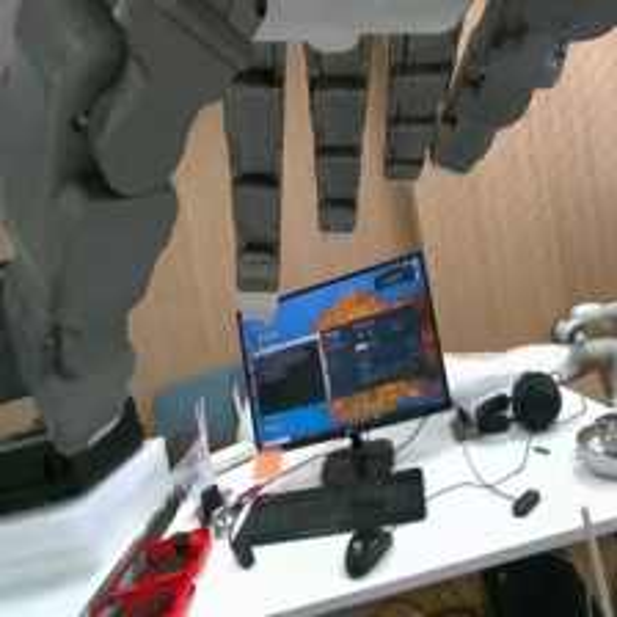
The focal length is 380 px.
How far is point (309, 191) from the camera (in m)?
2.754
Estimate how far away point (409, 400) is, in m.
1.016
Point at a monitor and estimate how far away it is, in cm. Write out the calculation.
Position in the image: (359, 351)
Edge pixels: (249, 377), (436, 330)
Size in the image = √((436 - 249)² + (377 - 330)²) = 193 px
Actual size ≈ 54.0 cm
Depth = focal length · actual size / size in the image = 380 · 54.0 / 193 = 106.3 cm
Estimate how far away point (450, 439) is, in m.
1.054
